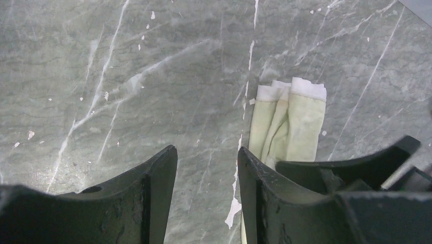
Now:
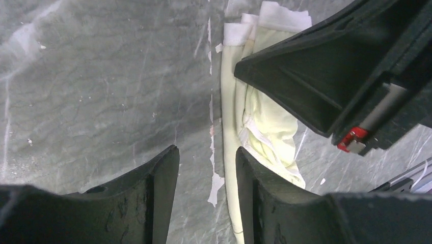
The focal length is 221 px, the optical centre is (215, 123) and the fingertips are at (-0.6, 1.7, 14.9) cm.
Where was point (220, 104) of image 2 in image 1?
[248, 142]
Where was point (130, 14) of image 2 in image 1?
[197, 73]
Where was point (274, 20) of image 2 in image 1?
[302, 89]
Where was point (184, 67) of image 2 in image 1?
[224, 111]
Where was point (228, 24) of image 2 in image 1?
[261, 86]
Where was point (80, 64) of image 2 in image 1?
[160, 100]
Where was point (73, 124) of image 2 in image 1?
[145, 137]
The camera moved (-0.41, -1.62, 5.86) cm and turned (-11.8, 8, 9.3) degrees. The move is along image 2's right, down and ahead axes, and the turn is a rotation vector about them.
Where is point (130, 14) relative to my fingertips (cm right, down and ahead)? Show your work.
In image 1: (197, 73)
Lens distortion: small
Corrected for the turn = (197, 73) rotated by (11.8, -8, -9.3) degrees = (150, 27)
Disparity in x = 150 - 130 = 20 px
Pixels from centre = 150 - 215 = -65 px
Depth = (focal length * move right - pixels from centre * move ahead) / disparity = (221 * (-0.41) - (-65) * 5.86) / 20 = (-90.61 - (-380.9)) / 20 = 290.29 / 20 = 14.5 cm
Right of the camera: about -5.6 cm
Down from the camera: about -7.3 cm
From the fingertips = (right, down, depth) - fingertips = (-5.6, -7.3, 14.5) - (-0.6, 1.7, 14.9) = (-5.0, -9.0, -0.4) cm
If I closed now, would that point be between the fingertips? no
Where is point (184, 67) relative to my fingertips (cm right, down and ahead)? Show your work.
In image 1: (224, 111)
Lens distortion: small
Corrected for the turn = (224, 111) rotated by (11.8, -8, -9.3) degrees = (187, 65)
Disparity in x = 187 - 184 = 3 px, too small to triangulate
Depth by eye: about 16.5 cm
Right of the camera = (x - centre x) * depth / focal length = (184 - 215) * 16.5 / 221 = -2.3 cm
Down from the camera = (y - centre y) * depth / focal length = (67 - 123) * 16.5 / 221 = -4.2 cm
From the fingertips = (right, down, depth) - fingertips = (-2.3, -4.2, 16.5) - (-0.6, 1.7, 14.9) = (-1.7, -5.9, 1.6) cm
If I closed now, would that point be between the fingertips? no
